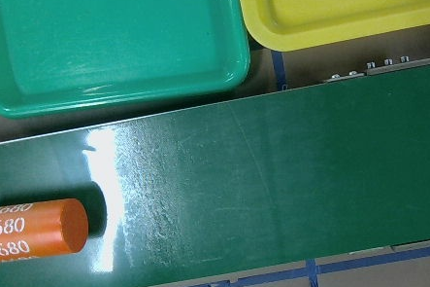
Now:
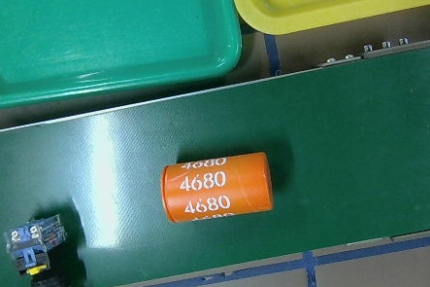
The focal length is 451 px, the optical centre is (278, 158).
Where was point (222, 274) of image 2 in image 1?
[227, 282]
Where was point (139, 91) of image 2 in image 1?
[150, 104]
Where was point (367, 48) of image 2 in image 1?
[370, 65]
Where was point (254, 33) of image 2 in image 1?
[262, 50]
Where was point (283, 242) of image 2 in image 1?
[288, 250]
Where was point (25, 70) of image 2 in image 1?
[42, 82]
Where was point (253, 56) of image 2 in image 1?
[261, 72]
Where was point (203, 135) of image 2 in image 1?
[212, 147]
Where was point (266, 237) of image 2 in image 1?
[271, 246]
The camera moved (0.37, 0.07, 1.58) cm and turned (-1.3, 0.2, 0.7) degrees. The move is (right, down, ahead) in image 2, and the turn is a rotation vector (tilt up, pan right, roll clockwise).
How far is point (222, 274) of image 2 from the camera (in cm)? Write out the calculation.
In image 1: (227, 282)
Lens distortion: small
Corrected for the turn = (227, 282) rotated by (1.3, -0.2, -0.7) degrees = (227, 272)
Shift in x = 227 - 222 = 5 px, too small to triangulate
Depth: about 46.4 cm
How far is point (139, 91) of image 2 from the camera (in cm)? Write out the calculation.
In image 1: (150, 104)
Lens distortion: small
Corrected for the turn = (150, 104) rotated by (1.3, -0.2, -0.7) degrees = (147, 95)
Shift in x = 147 - 139 = 8 px, too small to triangulate
Depth: about 42.3 cm
